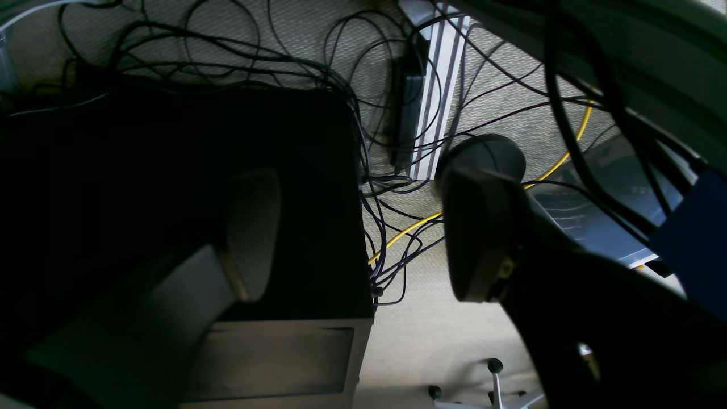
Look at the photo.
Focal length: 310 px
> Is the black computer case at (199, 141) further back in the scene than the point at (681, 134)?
yes
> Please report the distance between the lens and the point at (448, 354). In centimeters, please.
136
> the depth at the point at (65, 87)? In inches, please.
22
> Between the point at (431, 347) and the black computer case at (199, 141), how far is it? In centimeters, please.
124
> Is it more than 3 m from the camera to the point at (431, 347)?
no
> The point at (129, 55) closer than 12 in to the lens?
no
